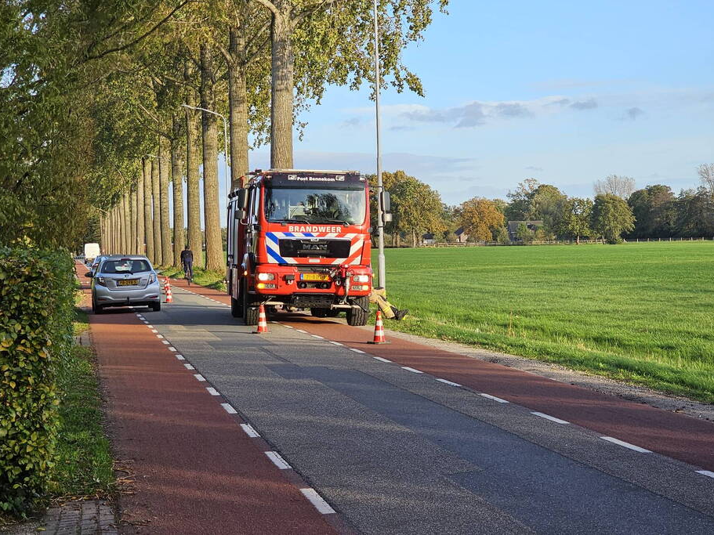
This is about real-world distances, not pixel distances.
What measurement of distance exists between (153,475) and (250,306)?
15.6m

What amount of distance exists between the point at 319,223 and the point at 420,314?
24.5ft

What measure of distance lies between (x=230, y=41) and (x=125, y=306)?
687 inches

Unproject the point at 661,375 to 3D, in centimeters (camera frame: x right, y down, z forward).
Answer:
(451, 161, 1456)

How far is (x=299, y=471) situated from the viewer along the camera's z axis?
8.15 metres

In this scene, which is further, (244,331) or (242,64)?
(242,64)

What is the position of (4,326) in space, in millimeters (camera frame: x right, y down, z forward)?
(-2349, 391, 6488)

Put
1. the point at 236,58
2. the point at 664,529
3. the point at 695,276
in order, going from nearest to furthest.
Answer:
the point at 664,529
the point at 236,58
the point at 695,276

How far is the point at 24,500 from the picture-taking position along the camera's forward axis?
6629 mm

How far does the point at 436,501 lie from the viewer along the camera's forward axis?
23.5 ft

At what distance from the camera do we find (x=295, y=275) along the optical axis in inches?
895

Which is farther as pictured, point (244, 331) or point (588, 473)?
point (244, 331)

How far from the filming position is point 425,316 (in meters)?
28.6

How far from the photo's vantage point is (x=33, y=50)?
53.2 ft

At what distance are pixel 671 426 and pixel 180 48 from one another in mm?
40085

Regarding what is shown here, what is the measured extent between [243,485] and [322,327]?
15.9 m

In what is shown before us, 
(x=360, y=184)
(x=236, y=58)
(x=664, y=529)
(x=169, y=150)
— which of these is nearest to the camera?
(x=664, y=529)

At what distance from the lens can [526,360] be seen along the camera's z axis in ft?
55.4

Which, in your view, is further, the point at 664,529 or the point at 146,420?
the point at 146,420

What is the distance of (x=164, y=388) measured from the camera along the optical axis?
13130mm

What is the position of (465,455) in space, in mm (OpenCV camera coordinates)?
(978, 1689, 8792)

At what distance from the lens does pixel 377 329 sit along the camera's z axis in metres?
19.4

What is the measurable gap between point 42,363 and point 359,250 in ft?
54.7
